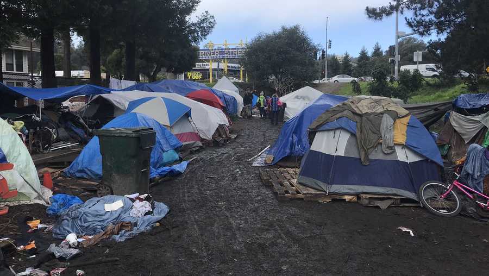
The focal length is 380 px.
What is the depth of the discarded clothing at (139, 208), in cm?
615.2
